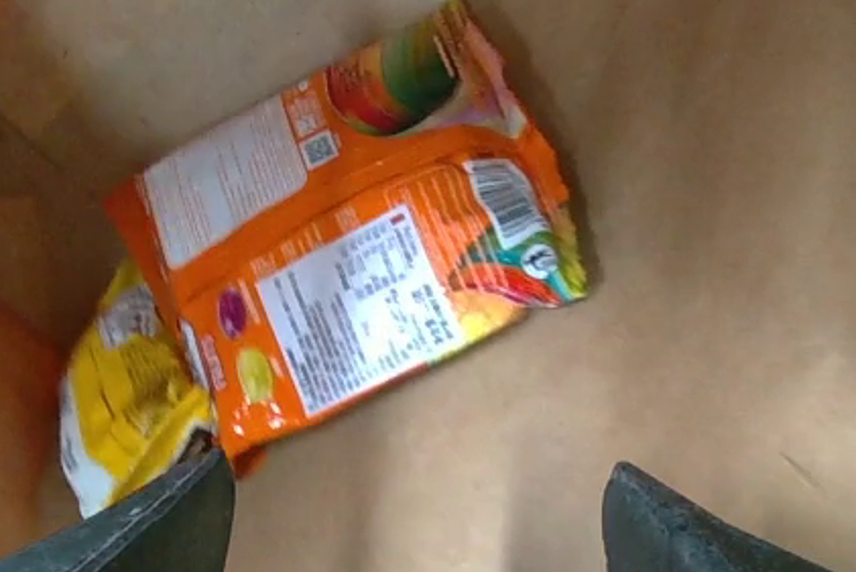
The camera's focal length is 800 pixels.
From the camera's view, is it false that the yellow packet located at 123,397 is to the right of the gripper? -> Yes.
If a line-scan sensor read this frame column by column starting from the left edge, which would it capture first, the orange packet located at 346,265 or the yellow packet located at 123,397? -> The yellow packet.
